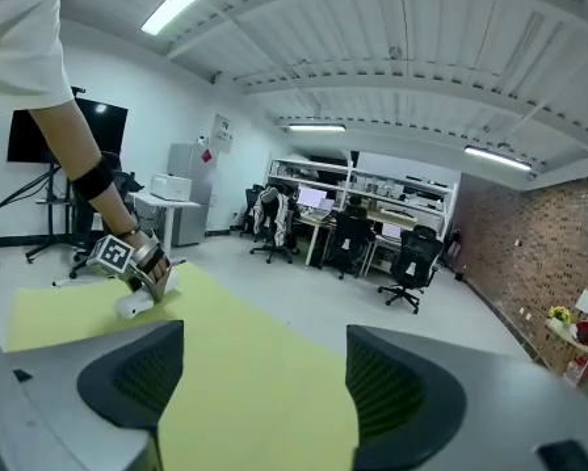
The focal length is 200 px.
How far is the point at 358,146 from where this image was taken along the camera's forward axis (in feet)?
12.990

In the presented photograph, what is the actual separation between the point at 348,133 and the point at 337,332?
3.878 meters

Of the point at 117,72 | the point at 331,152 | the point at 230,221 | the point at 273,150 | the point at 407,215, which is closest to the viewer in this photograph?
the point at 117,72

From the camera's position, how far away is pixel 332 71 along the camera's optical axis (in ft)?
7.103

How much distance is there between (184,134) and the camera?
2495mm

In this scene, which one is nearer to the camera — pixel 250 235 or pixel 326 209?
pixel 326 209

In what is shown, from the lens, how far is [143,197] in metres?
1.655

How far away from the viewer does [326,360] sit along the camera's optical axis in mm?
424

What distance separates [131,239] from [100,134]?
2.101 meters

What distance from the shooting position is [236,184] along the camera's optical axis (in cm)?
366.0

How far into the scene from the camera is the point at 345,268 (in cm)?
319.1

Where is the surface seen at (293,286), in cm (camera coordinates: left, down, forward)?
(0.2, 62.6, 239.0)

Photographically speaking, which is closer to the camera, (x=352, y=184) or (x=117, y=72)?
(x=117, y=72)

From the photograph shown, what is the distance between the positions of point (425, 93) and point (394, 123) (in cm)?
139.4

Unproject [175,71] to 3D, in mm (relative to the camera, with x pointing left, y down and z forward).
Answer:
(1605, -2344, 1984)

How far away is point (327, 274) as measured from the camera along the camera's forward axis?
9.810ft

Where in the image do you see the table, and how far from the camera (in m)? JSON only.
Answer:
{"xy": [246, 356], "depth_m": 0.375}

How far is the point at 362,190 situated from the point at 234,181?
98.78 inches
